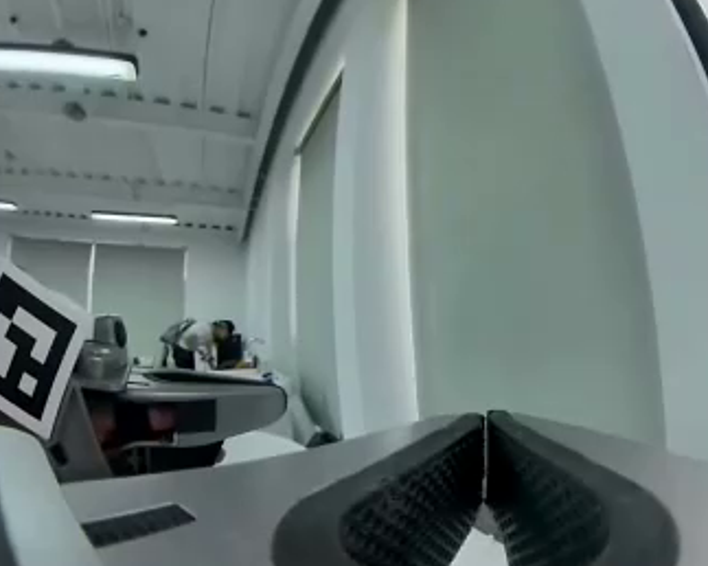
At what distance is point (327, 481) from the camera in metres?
0.073

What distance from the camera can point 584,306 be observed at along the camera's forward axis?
486 mm

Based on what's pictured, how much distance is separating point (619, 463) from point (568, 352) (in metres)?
0.576

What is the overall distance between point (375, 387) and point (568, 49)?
1042 millimetres

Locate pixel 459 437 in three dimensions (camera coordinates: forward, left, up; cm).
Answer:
(9.0, -2.8, -4.5)

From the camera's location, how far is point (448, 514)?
8.8 cm

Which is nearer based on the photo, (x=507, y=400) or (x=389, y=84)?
(x=507, y=400)

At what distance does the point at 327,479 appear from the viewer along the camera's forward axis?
7.5 cm

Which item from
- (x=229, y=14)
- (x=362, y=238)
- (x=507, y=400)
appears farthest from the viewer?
(x=229, y=14)

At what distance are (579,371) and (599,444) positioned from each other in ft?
1.841

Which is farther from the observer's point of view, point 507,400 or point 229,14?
point 229,14

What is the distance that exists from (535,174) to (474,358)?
18.45 inches

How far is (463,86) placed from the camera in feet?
2.678

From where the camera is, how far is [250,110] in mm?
2878

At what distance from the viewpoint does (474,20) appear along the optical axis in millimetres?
769

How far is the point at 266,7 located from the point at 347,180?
165.0cm

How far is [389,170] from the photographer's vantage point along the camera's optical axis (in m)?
1.116

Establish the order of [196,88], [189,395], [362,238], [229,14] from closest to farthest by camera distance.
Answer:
1. [189,395]
2. [362,238]
3. [229,14]
4. [196,88]

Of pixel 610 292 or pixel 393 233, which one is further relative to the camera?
pixel 393 233

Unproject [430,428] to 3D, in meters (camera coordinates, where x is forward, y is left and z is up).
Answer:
(0.095, -0.021, -0.044)

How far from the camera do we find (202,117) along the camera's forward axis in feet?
9.431

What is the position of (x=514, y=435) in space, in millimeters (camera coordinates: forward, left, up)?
(82, -42, -44)

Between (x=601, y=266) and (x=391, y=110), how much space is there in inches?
38.17
